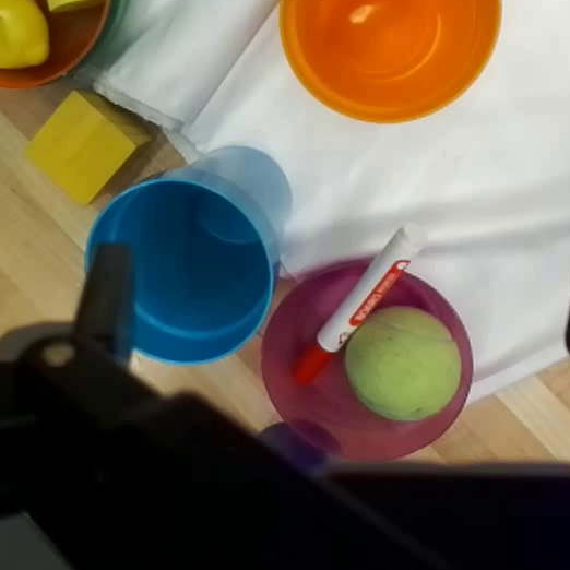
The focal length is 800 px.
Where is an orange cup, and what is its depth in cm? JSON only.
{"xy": [390, 13], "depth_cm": 35.6}
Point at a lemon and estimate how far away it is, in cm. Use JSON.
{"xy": [6, 26], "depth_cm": 44.9}
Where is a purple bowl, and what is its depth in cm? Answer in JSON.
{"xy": [351, 439], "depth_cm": 48.4}
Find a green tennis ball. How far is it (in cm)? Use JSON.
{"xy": [404, 364], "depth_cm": 43.7}
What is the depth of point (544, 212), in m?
0.47
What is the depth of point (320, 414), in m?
0.49
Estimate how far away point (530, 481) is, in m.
0.09
